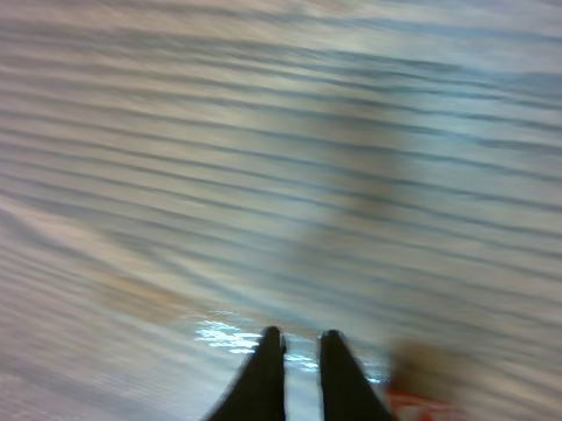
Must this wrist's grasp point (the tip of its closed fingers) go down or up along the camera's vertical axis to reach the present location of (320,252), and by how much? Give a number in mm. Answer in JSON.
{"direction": "up", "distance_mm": 19}

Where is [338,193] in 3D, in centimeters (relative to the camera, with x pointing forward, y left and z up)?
(13.9, -2.2, 0.6)

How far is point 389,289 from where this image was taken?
0.140m

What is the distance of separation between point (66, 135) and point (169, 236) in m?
0.058

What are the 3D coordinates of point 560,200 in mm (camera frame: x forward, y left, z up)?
(123, -96, 3)

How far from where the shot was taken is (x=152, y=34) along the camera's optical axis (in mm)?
144

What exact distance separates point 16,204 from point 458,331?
0.186 m

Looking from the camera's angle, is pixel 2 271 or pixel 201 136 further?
pixel 2 271

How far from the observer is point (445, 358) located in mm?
140

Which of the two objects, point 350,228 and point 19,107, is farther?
point 19,107

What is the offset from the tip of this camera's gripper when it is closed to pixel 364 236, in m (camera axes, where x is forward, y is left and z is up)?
(0.044, -0.023, 0.025)

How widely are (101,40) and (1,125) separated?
57 millimetres

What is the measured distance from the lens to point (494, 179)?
4.97 inches

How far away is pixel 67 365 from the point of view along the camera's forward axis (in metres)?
0.176

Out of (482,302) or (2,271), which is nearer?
(482,302)

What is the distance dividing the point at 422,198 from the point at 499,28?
62 mm

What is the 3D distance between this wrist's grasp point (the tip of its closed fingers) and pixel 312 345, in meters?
0.059

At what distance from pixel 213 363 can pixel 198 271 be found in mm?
40

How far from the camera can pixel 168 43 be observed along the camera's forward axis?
0.471ft

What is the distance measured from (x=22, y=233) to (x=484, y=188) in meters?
0.186

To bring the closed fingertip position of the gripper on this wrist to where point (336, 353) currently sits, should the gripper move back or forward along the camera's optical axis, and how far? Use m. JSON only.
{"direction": "back", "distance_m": 0.018}

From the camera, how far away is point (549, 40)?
0.116 m

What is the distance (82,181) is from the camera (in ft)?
0.525

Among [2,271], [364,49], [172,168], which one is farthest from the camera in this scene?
[2,271]

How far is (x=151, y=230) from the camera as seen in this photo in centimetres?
15.7

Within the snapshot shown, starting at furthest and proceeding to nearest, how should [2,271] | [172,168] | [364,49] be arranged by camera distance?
1. [2,271]
2. [172,168]
3. [364,49]

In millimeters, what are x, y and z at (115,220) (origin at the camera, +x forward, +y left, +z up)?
(159, 67, -4)
